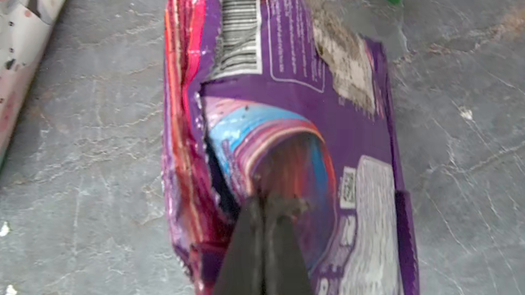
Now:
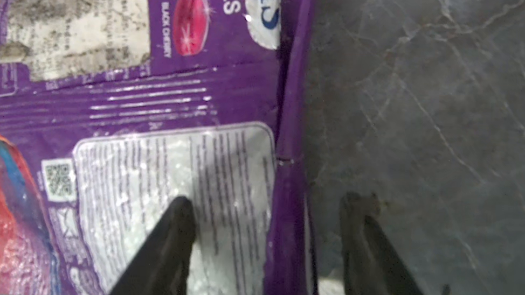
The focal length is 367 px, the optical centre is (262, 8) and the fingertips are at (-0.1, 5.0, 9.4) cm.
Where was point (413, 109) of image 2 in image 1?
[433, 210]
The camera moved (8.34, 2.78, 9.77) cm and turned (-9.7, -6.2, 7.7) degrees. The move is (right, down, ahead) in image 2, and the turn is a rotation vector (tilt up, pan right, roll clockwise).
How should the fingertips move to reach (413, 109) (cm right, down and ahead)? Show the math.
In image 1: (433, 210)
Lens distortion: small
With the camera's turn undone = (433, 210) rotated by (9.7, 6.2, -7.7) degrees = (491, 118)
Disparity in x = 491 − 413 = 78 px
Pixels from centre = 491 − 262 = 229 px
Depth = (focal length × move right − pixels from centre × move ahead) ÷ disparity = (367 × 8.34 − 229 × 9.77) ÷ 78 = (3060.78 − 2237.33) ÷ 78 = 823.45 ÷ 78 = 10.6 cm
Right of the camera ≈ 4.3 cm
Down from the camera ≈ 2.7 cm
From the fingertips = (right, down, depth) − fingertips = (4.3, 2.7, 10.6) − (-0.1, 5.0, 9.4) = (4.4, -2.3, 1.2) cm
Is that point where the fingertips would close? no
